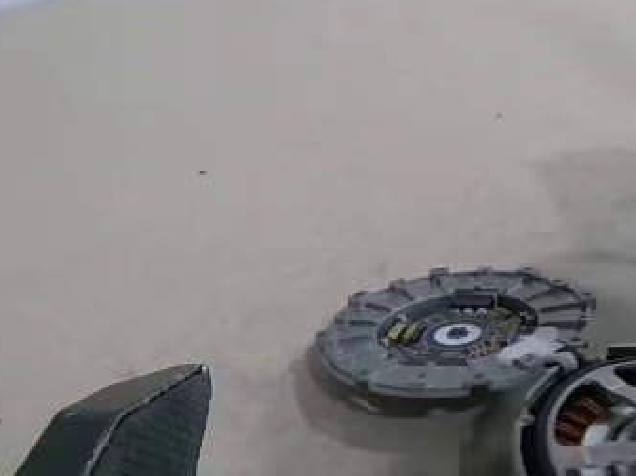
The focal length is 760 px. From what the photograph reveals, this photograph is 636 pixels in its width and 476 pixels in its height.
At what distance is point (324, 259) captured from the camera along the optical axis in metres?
0.321

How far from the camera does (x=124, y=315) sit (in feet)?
0.985

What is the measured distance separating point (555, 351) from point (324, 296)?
0.103 m

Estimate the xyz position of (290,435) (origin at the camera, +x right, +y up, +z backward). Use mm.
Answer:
(-8, -62, -235)

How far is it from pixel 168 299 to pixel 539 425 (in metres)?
0.169

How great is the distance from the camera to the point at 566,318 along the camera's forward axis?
240mm

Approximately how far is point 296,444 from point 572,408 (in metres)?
0.087

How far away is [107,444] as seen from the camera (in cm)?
7.4

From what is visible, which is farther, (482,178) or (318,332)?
(482,178)

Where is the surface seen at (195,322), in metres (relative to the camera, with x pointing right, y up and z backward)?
(-0.045, -0.032, -0.292)

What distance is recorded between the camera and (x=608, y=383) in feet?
0.625

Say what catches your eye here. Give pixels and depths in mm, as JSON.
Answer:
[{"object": "grey scallop-edged lid", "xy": [448, 330], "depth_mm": 252}]

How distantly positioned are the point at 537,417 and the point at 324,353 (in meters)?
0.085

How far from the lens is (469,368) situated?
0.745 ft

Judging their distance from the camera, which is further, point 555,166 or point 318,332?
point 555,166

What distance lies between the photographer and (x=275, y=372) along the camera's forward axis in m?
0.262

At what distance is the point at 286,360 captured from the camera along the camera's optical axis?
0.874 feet

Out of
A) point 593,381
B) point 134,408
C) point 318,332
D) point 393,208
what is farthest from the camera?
point 393,208
